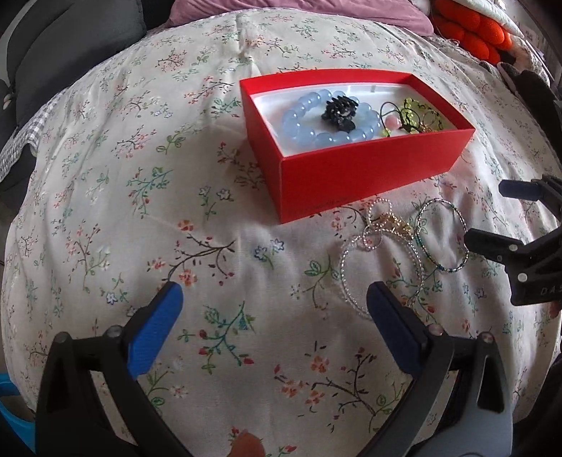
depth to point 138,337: 6.0 cm.
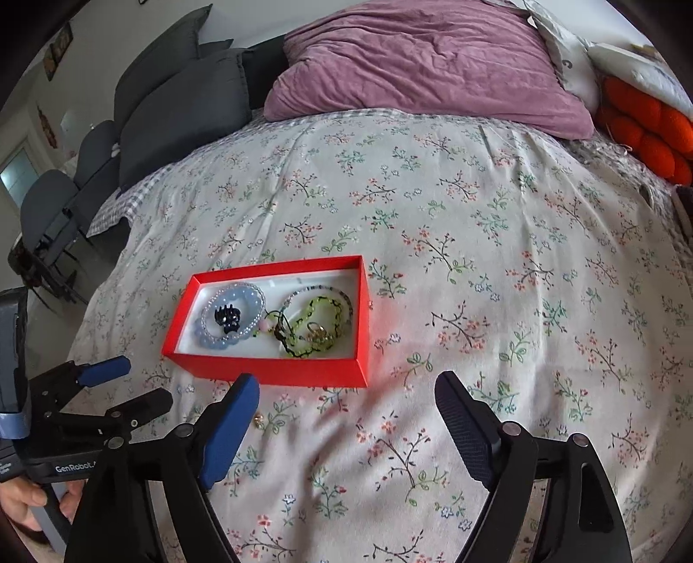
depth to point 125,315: 32.2 cm.
